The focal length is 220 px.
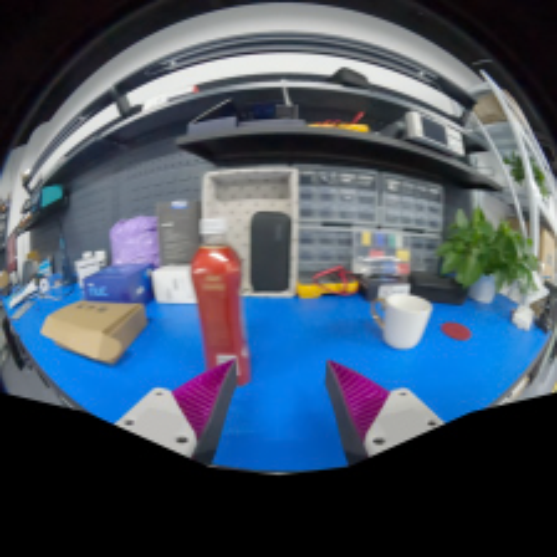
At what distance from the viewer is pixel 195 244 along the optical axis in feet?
2.035

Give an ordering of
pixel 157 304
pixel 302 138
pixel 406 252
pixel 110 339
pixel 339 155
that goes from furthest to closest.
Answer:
pixel 339 155 → pixel 406 252 → pixel 157 304 → pixel 302 138 → pixel 110 339

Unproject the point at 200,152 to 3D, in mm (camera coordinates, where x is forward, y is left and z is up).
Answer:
(582, 257, 400)

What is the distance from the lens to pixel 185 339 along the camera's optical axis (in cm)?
38.7

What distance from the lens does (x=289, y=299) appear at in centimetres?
59.4

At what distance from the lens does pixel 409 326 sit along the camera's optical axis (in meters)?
0.311

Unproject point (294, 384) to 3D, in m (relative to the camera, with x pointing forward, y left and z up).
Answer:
(0.280, -0.021, -0.151)

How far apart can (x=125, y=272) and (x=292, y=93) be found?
76.1 centimetres

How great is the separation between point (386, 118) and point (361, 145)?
36.5 centimetres

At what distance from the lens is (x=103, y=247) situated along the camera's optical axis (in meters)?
0.871

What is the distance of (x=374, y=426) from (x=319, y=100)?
86.8 centimetres

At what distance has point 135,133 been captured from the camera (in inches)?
24.81

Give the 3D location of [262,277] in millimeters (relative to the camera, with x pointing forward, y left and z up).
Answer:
(599, 48, 0)

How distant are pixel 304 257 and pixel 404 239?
330 mm

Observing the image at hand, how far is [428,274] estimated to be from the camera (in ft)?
1.850

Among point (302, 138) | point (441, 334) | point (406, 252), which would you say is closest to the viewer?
point (441, 334)

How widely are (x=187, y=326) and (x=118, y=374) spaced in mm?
202

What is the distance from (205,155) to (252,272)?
44.0 cm

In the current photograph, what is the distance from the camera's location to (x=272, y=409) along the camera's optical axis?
0.234 meters

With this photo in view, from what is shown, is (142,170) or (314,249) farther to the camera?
(142,170)

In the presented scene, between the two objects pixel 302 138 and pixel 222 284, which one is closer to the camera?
pixel 222 284

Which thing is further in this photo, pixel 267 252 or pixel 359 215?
pixel 359 215

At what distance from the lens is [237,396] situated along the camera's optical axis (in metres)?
0.254
